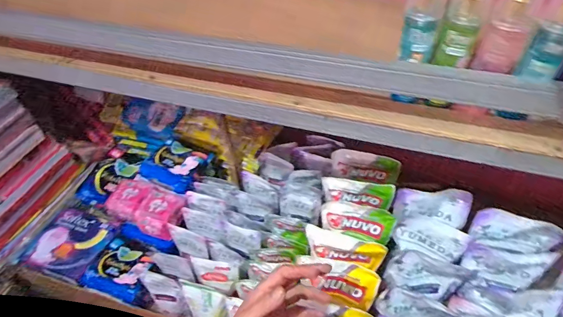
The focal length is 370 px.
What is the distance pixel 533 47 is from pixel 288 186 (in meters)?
0.50

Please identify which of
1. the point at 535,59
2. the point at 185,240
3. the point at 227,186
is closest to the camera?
the point at 535,59

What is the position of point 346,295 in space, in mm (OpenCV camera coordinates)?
(107, 224, 596)

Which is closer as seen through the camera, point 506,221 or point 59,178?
point 506,221

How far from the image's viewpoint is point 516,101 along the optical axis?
405mm

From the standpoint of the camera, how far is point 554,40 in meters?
0.36

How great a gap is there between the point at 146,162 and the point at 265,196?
274 millimetres

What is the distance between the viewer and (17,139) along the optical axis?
76.0cm

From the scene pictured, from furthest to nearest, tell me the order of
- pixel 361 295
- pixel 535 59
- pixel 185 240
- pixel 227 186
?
pixel 227 186 → pixel 185 240 → pixel 361 295 → pixel 535 59

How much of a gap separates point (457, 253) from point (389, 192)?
0.15 m

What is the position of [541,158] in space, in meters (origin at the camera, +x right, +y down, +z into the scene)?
(0.300, 0.000, 0.422)

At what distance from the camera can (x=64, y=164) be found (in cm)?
84.7

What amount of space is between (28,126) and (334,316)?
723mm

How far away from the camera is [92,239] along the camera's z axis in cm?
76.0

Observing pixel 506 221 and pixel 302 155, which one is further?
pixel 302 155

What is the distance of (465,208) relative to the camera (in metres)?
0.66

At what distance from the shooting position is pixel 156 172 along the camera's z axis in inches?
30.60

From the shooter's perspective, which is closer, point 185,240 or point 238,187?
point 185,240

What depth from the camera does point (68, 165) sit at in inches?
33.61

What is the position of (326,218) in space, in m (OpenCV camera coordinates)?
(0.085, 0.113, 0.684)

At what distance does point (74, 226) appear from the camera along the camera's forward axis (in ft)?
2.57

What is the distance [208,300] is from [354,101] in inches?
16.53

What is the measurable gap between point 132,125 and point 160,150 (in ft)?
0.39
